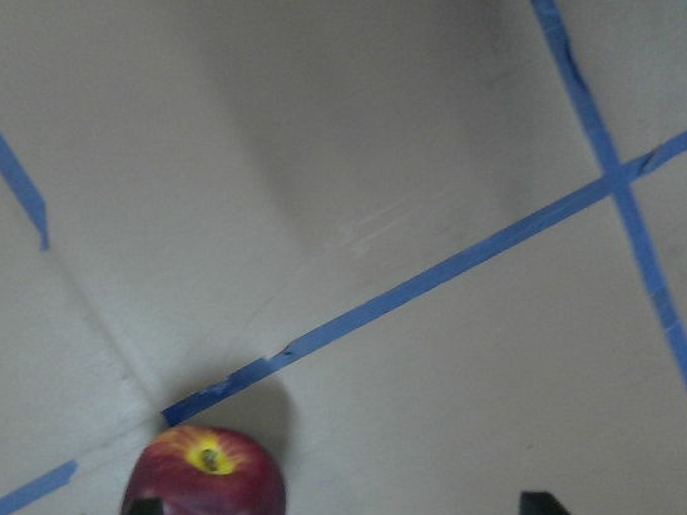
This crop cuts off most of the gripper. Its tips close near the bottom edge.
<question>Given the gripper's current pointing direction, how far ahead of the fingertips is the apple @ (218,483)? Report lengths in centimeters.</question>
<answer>8.4</answer>
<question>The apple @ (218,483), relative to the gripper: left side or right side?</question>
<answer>left</answer>
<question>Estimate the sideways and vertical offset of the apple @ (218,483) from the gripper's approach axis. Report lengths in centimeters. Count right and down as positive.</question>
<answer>[-4.5, 2.7]</answer>
